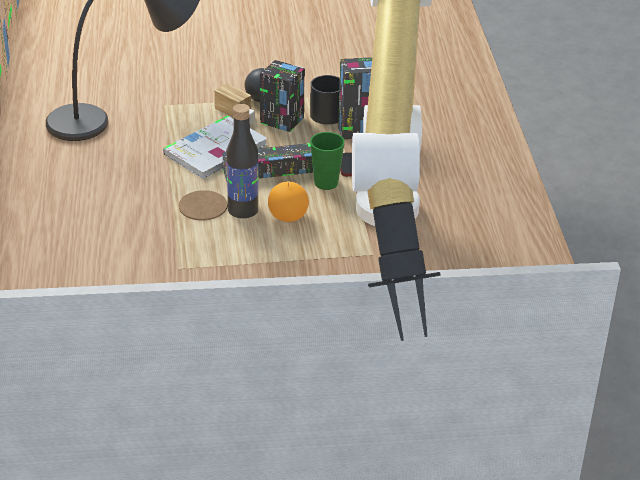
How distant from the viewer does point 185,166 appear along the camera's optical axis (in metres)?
2.756

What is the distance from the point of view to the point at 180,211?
2.634 meters

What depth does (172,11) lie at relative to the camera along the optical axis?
278.5cm

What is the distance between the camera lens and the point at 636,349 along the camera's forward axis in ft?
11.437

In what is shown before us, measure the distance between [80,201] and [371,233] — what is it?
22.55 inches

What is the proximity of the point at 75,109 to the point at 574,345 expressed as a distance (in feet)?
3.789

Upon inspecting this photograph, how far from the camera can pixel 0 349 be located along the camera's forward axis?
2267 mm

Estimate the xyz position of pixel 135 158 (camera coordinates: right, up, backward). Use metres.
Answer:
(-0.377, 0.166, -2.780)

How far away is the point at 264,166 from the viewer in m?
2.714

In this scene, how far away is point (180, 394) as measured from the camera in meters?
2.369

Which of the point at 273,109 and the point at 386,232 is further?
the point at 273,109

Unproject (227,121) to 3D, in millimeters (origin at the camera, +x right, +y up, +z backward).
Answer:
(-195, 249, -2866)

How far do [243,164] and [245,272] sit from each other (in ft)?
0.682

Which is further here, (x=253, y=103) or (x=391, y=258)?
(x=253, y=103)

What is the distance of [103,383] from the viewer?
2335mm

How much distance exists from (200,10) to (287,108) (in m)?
0.577

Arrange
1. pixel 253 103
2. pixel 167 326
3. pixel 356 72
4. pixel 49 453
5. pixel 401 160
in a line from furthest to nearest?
pixel 253 103 → pixel 356 72 → pixel 49 453 → pixel 167 326 → pixel 401 160

